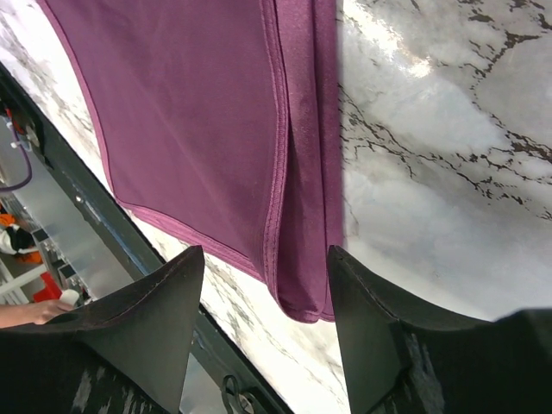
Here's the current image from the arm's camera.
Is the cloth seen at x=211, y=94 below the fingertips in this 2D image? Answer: no
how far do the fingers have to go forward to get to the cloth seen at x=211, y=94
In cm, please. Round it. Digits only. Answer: 8
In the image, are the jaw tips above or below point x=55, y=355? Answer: above
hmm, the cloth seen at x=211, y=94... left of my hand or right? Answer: left
